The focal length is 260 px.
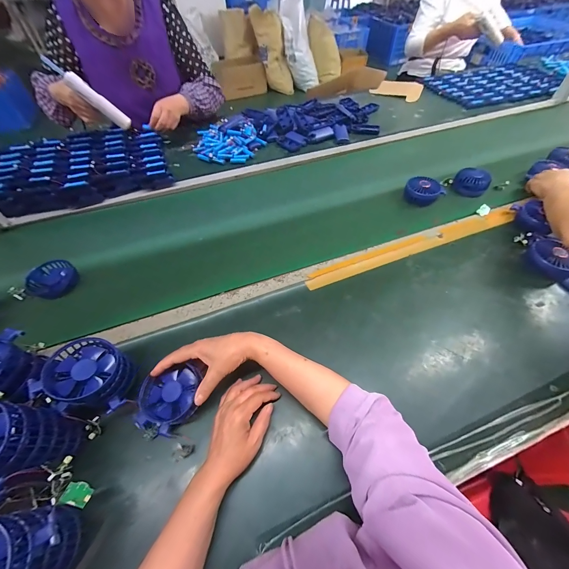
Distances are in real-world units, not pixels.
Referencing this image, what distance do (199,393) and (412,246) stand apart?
0.544m

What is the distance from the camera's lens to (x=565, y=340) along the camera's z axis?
1.577ft

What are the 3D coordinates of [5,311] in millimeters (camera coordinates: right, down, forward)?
(-559, 55, 529)

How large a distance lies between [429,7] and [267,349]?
5.140ft

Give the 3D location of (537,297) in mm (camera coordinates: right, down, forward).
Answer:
(509, 26, 531)

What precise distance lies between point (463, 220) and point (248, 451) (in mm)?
688

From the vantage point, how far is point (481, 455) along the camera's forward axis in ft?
1.294

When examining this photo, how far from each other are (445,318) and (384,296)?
0.116m

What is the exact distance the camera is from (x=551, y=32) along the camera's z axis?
136.3cm

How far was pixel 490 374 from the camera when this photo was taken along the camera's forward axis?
442 millimetres

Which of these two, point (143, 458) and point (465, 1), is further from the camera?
point (465, 1)

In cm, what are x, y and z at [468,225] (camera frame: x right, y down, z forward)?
(44.5, -14.3, 64.1)

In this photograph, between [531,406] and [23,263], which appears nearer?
[531,406]

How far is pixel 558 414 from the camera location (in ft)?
1.355

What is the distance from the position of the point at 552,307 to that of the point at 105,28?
138.0 centimetres

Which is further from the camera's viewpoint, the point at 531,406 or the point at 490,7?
the point at 490,7

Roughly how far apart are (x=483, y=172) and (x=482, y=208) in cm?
11.0

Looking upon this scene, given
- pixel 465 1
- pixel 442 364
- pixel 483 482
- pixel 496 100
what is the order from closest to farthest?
pixel 442 364
pixel 483 482
pixel 496 100
pixel 465 1

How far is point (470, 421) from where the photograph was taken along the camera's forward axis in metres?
0.415

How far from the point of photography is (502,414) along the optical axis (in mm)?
415

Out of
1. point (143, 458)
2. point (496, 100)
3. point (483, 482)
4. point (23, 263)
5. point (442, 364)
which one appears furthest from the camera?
point (496, 100)

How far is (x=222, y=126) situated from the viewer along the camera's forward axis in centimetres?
89.1

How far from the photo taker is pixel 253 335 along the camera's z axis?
410 mm
